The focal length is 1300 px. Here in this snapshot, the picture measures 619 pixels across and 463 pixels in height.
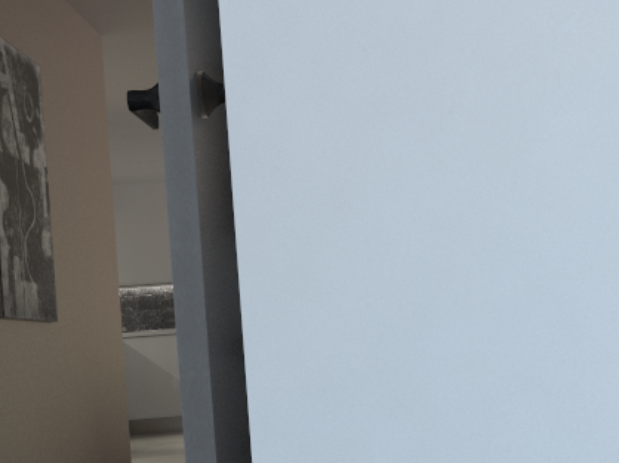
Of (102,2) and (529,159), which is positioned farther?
(102,2)

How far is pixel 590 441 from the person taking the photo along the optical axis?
3.37ft

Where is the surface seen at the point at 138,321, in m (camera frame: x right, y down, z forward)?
(-1.75, 0.93, 13.40)

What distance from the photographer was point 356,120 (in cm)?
107

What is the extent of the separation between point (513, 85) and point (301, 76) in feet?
0.56

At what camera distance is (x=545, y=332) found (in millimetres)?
1040

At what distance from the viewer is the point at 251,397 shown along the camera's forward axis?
1052 mm

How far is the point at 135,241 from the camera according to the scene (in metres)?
13.2

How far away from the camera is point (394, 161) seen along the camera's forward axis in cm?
106

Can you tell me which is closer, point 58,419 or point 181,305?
point 181,305

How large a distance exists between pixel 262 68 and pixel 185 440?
0.71 metres

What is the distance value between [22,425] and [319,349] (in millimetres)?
4520

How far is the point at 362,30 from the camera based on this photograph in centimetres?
107

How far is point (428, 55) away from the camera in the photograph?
1.07m

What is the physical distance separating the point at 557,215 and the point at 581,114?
84mm

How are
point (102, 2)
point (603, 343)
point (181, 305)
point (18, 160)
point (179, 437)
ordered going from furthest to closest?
point (179, 437) > point (102, 2) > point (18, 160) > point (181, 305) > point (603, 343)

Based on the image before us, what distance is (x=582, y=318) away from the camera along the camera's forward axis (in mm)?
1038

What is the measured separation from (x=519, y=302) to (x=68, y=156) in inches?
222

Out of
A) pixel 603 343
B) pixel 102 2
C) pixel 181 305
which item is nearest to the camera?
pixel 603 343

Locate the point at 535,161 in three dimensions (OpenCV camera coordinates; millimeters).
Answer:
(183, -56, 1053)

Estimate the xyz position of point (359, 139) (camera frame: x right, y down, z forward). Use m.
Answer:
(0.04, -0.07, 1.07)

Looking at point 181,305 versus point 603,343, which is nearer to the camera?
point 603,343

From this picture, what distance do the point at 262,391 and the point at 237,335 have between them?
33.8 inches
